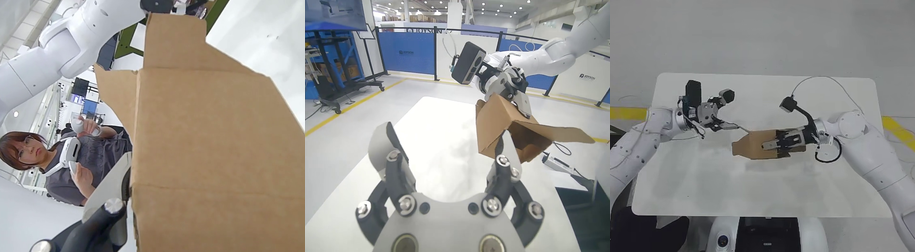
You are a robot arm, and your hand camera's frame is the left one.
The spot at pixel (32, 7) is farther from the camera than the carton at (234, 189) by 537.7 cm.
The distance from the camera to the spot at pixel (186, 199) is 5.9 cm.
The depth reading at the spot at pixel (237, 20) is 41.6 cm.
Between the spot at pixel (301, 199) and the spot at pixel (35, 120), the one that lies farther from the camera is the spot at pixel (35, 120).
